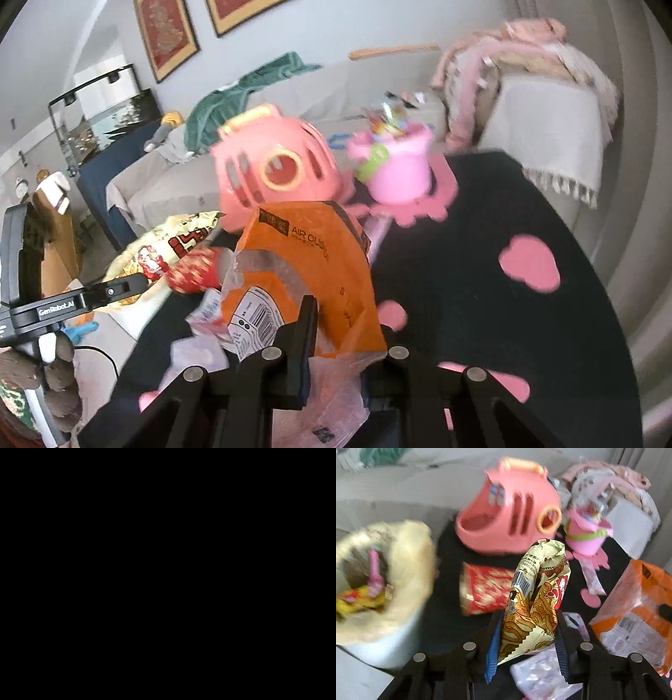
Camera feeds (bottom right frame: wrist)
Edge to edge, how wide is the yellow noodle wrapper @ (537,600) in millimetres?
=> 36
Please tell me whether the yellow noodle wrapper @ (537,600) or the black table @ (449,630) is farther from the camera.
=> black table
